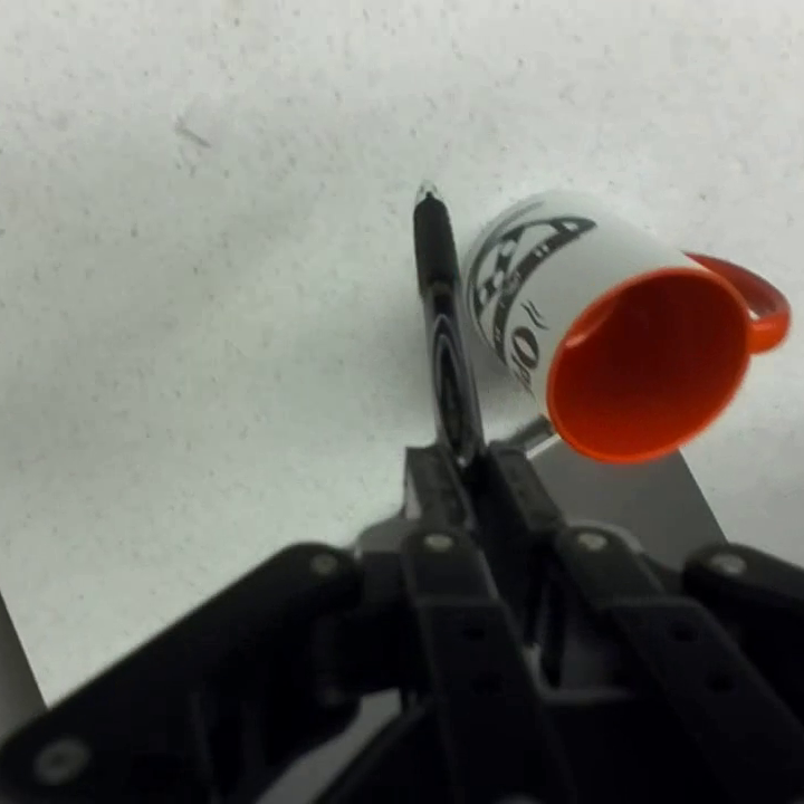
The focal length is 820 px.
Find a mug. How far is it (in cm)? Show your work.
Location: (624, 322)
Opposite edges: (496, 217), (722, 409)
Span in pixels = sqrt((722 - 496)^2 + (409 - 217)^2) = 297 px
True span ≈ 12.5 cm
Depth = focal length * true span / span in pixels = 820 * 12.5 / 297 = 34.5 cm
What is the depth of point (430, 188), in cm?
36.2
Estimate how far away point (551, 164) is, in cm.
36.7
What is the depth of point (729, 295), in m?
0.300
